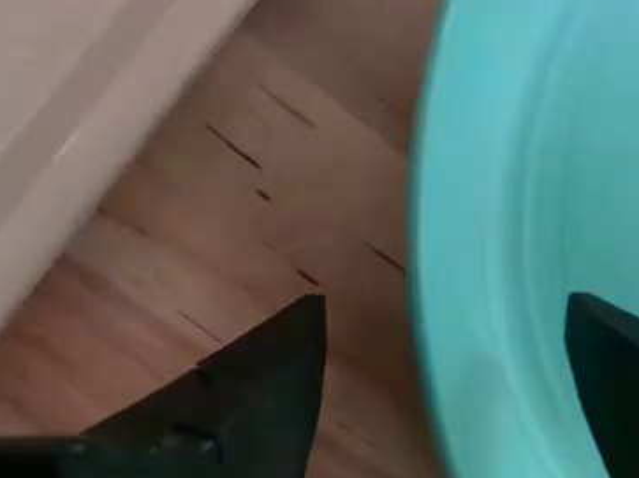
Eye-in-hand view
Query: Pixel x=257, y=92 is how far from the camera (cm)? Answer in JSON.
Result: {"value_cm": 12.4}
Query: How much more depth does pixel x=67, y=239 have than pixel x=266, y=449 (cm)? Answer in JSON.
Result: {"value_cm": 4.6}
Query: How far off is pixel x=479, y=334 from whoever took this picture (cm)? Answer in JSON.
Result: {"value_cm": 10.3}
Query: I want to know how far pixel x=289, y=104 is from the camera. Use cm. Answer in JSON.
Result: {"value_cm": 12.5}
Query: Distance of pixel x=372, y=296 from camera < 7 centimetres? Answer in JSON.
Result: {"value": false}
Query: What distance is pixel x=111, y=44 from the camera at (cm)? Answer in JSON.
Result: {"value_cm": 11.7}
